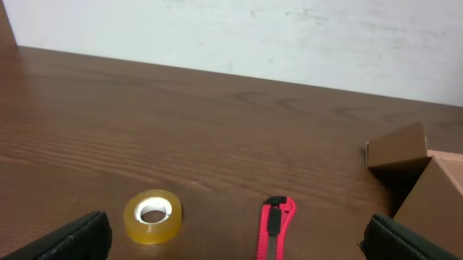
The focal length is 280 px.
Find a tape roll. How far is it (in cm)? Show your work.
Pixel: (149, 233)
Edges: (124, 220), (181, 213)
Apparent span = √((181 − 124)² + (220 − 213)²) = 57 px
Actual span ≈ 5.5 cm
Depth = focal length × actual span / apparent span = 280 × 5.5 / 57 = 27.0 cm
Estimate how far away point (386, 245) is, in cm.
8.3
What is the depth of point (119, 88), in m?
0.517
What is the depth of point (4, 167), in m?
0.327
